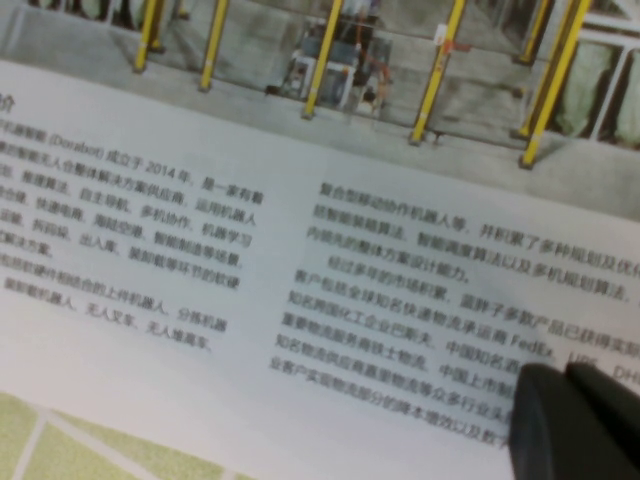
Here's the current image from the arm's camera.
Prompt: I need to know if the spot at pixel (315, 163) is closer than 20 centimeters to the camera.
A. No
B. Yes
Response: B

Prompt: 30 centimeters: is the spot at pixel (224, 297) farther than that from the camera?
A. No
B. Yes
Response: A

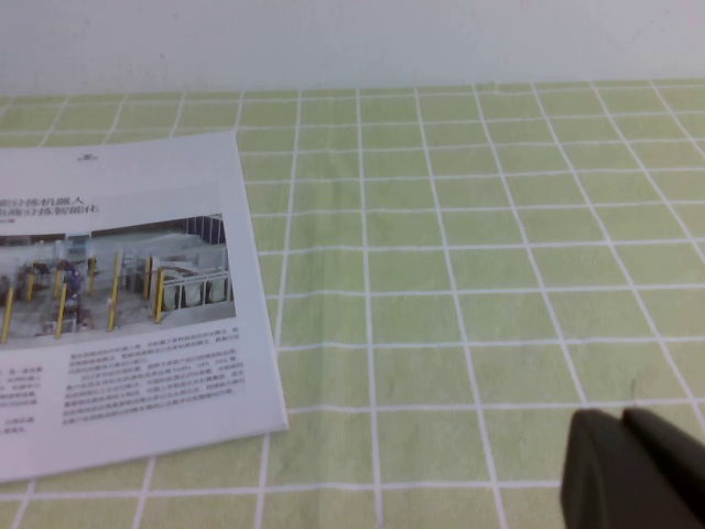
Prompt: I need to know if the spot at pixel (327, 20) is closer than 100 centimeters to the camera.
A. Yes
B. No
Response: A

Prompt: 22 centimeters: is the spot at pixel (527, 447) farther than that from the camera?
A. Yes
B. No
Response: A

